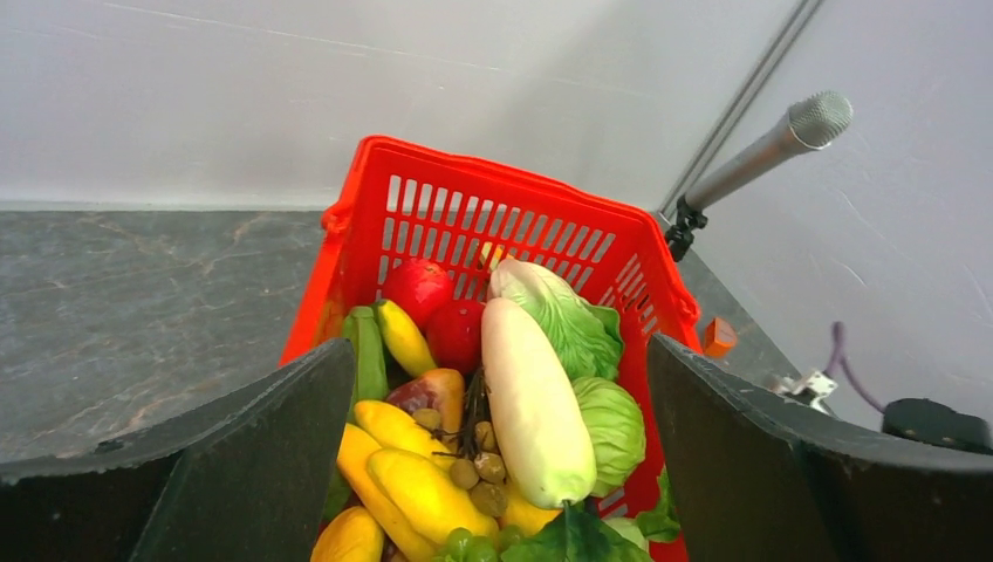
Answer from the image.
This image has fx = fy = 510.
Query: Left or right: where is the food at 608,406 relative to the jaws?
A. left
B. right
Result: B
Query: Which is nearer to the fingertips of the gripper, the round red fruit at 418,287 or the white radish?
A. the white radish
B. the round red fruit
Result: A
Query: With 20cm more along my pointing direction, would I still be short of the food at 608,406?
A. No
B. Yes
Result: A
